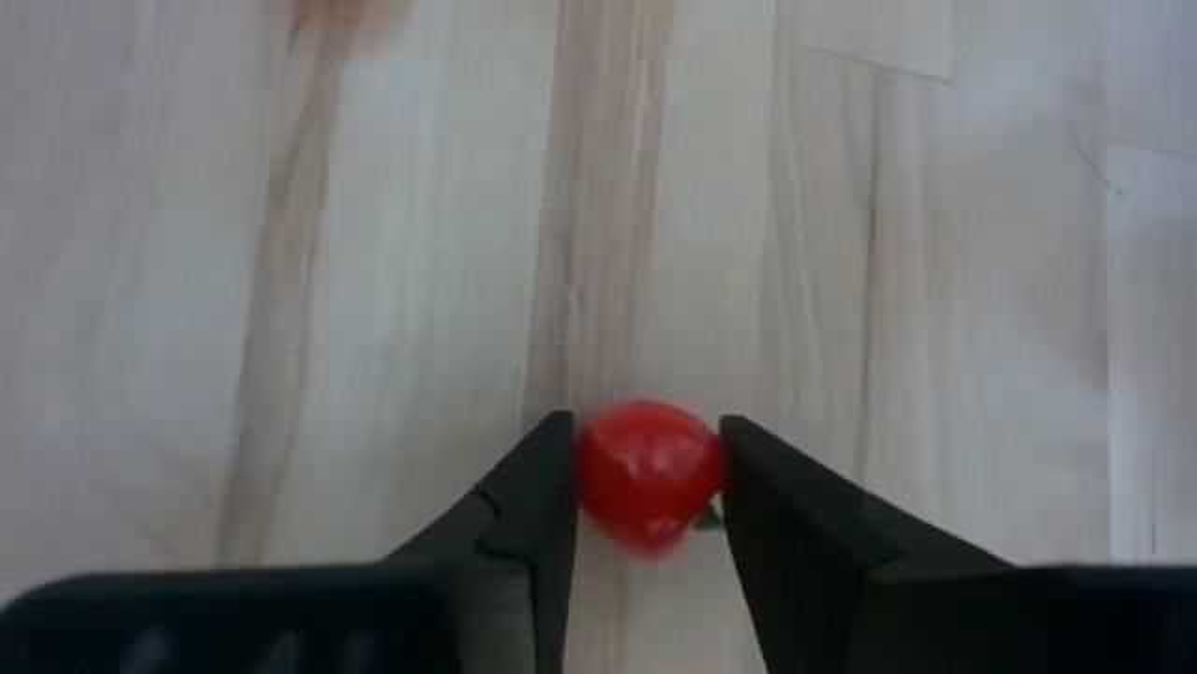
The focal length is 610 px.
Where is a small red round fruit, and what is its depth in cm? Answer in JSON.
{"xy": [648, 474], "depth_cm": 9.4}
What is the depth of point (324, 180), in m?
0.100
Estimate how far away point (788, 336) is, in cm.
11.9
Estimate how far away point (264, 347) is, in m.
0.096
